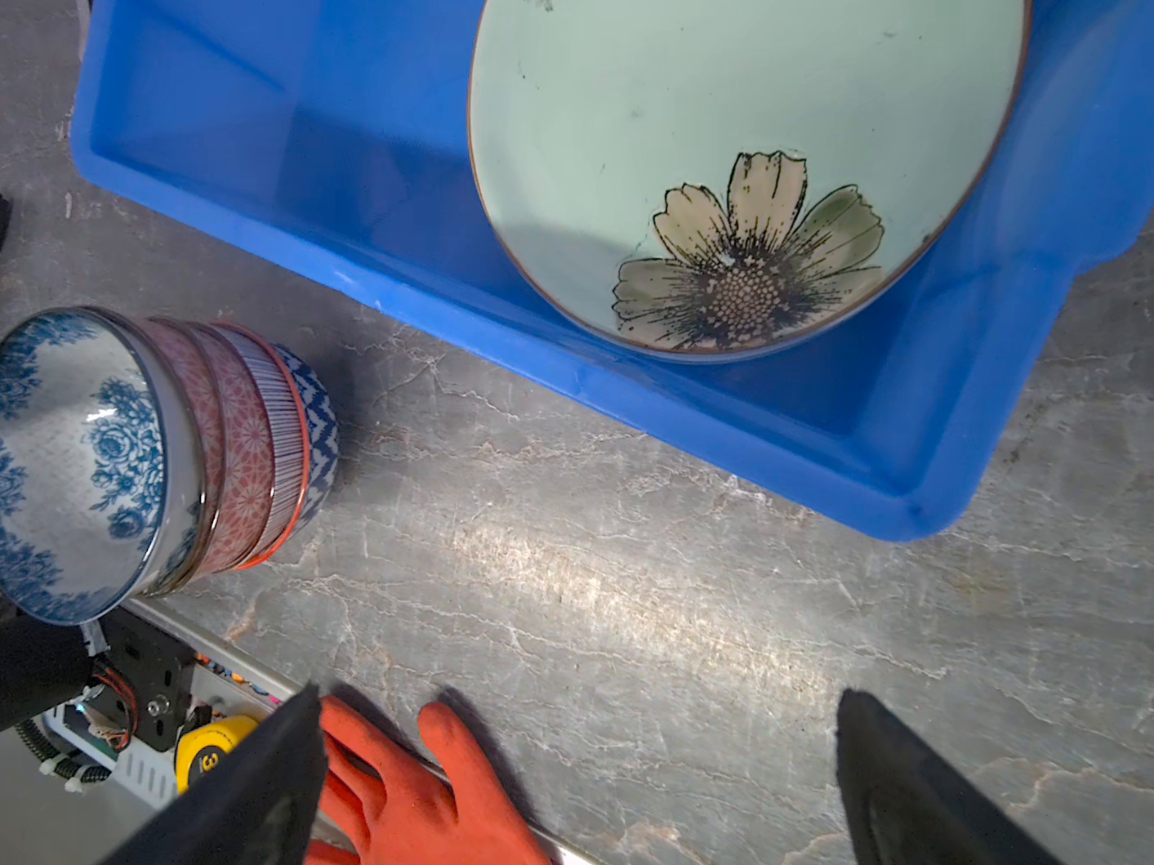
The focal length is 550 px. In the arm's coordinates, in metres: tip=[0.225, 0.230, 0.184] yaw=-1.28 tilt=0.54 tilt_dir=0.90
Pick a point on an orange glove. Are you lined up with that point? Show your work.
Orange glove: at (447, 858)
Going straight down, the gripper lands at: (694, 514)
Offset right in the image ≈ -0.129 m
Offset up in the image ≈ -0.181 m
Image right, in the arm's axes = (cos(yaw), sin(yaw)) = (cos(-1.28), sin(-1.28)) = (0.287, -0.958)
Image up, in the arm's axes = (-sin(yaw), cos(yaw)) = (0.958, 0.287)
Move = offset right · image right + offset up · image up = -0.129 · (0.287, -0.958) + (-0.181) · (0.958, 0.287) = (-0.210, 0.072) m
Goal = tip + move = (0.225, 0.230) + (-0.210, 0.072) = (0.015, 0.302) m
Distance to move = √((-0.210)² + 0.072²) = 0.222 m
Lined up (within 0.02 m)? 0.222 ≥ 0.02, so no
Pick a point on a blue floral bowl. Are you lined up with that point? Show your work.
Blue floral bowl: at (82, 446)
Going straight down, the gripper lands at: (694, 514)
Offset right in the image ≈ -0.275 m
Offset up in the image ≈ 0.029 m
Image right, in the arm's axes = (cos(yaw), sin(yaw)) = (cos(-1.28), sin(-1.28)) = (0.287, -0.958)
Image up, in the arm's axes = (-sin(yaw), cos(yaw)) = (0.958, 0.287)
Move = offset right · image right + offset up · image up = -0.275 · (0.287, -0.958) + 0.029 · (0.958, 0.287) = (-0.051, 0.272) m
Goal = tip + move = (0.225, 0.230) + (-0.051, 0.272) = (0.174, 0.502) m
Distance to move = √((-0.051)² + 0.272²) = 0.277 m
Lined up (within 0.02 m)? 0.277 ≥ 0.02, so no
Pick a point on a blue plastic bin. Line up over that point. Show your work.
Blue plastic bin: at (273, 103)
Going straight down, the gripper lands at: (694, 514)
Offset right in the image ≈ -0.227 m
Offset up in the image ≈ 0.201 m
Image right, in the arm's axes = (cos(yaw), sin(yaw)) = (cos(-1.28), sin(-1.28)) = (0.287, -0.958)
Image up, in the arm's axes = (-sin(yaw), cos(yaw)) = (0.958, 0.287)
Move = offset right · image right + offset up · image up = -0.227 · (0.287, -0.958) + 0.201 · (0.958, 0.287) = (0.127, 0.275) m
Goal = tip + move = (0.225, 0.230) + (0.127, 0.275) = (0.352, 0.505) m
Distance to move = √(0.127² + 0.275²) = 0.303 m
Already lined up (within 0.02 m)? 0.303 ≥ 0.02, so no
